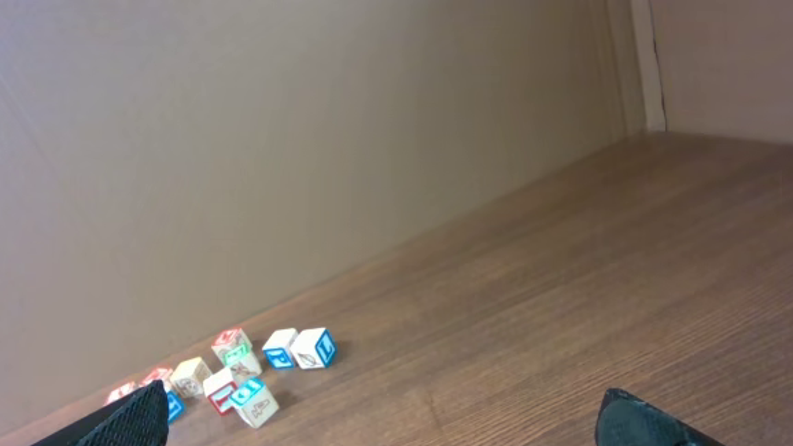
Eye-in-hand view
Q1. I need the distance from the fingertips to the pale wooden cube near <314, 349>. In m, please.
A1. The pale wooden cube near <314, 349> is 0.369 m away.

